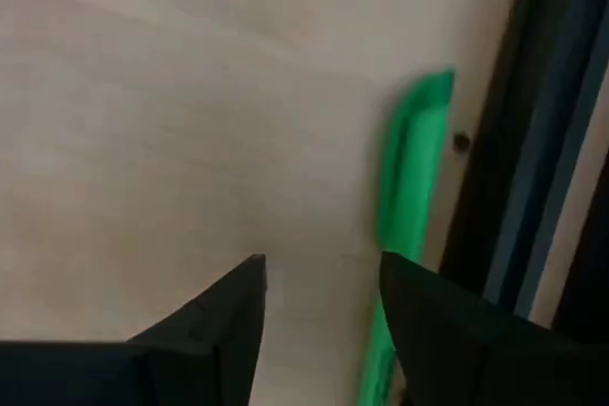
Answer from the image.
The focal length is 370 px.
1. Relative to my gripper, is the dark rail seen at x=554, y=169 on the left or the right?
Right.
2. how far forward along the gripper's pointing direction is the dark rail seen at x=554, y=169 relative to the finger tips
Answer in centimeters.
About 0.5 centimeters.
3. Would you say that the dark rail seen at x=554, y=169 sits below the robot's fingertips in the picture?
No.
